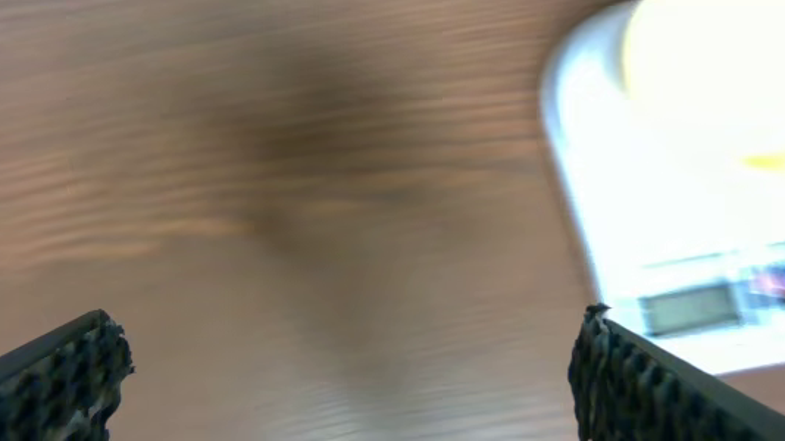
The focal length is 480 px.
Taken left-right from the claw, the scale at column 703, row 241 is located 19.9 cm to the right.
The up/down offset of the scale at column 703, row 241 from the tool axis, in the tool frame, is 7.9 cm down.
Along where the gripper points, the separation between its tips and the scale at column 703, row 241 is 15.4 cm.
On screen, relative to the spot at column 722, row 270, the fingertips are lower.
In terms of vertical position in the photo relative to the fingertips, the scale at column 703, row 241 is further up.
